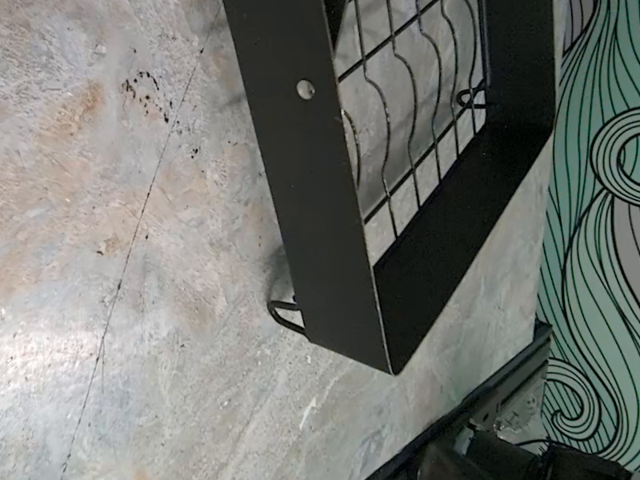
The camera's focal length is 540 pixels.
Prompt: Distance from camera to the surface at (x=374, y=167) minus distance to the dish rack at (x=273, y=1): what is it (cm)?
Response: roughly 19.2 centimetres

Prompt: Which is the far one, the surface at (x=564, y=126) or the surface at (x=389, y=115)?
Response: the surface at (x=564, y=126)

Prompt: Which is the more faraway one, the surface at (x=108, y=334) or the surface at (x=462, y=182)?
Response: the surface at (x=462, y=182)

Prompt: Which is the closer of the two, the surface at (x=25, y=266) or the surface at (x=318, y=398)?
Response: the surface at (x=25, y=266)

Prompt: Estimate the real-world distance between the dish rack at (x=273, y=1) and the surface at (x=318, y=398). I need it in cm.
Response: roughly 26.7 centimetres

